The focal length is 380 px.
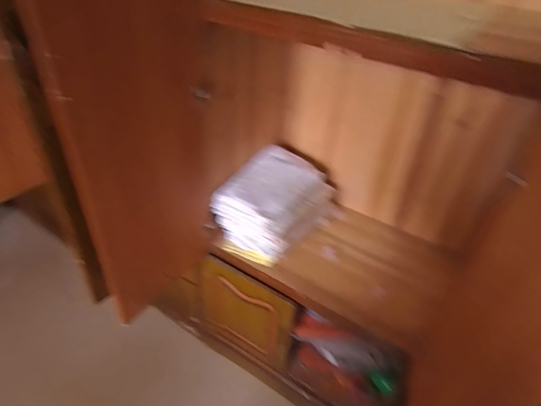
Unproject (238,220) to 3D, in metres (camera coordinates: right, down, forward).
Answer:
(-0.093, 0.052, 1.101)

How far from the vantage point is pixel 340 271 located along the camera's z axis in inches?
44.49

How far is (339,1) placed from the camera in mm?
820

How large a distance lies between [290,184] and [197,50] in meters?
0.491

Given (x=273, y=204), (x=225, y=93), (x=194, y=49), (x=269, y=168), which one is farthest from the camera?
(x=269, y=168)

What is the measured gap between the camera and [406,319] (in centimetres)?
102.8

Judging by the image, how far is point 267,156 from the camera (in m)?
1.251

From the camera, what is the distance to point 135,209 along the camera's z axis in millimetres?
1116

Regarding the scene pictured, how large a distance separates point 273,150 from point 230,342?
747mm

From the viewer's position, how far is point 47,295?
6.241 ft

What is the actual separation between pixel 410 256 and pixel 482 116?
1.515 ft

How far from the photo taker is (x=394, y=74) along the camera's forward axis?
105.2 centimetres

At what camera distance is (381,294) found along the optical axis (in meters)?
1.093

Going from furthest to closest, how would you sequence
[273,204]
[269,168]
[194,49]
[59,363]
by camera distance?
[59,363], [269,168], [273,204], [194,49]

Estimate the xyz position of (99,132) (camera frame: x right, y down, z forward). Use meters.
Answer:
(-0.378, -0.156, 0.833)

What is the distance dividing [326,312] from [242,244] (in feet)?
1.032

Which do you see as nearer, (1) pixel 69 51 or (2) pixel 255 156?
(1) pixel 69 51

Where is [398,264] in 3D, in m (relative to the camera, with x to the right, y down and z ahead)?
(0.399, 0.192, 1.169)

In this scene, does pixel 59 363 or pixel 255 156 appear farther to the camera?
pixel 59 363

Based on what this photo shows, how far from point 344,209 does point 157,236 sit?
0.638 meters

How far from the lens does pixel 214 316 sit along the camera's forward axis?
1419 millimetres

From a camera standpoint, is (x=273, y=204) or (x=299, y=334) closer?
(x=273, y=204)

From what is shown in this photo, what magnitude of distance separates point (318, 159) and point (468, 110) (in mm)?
489
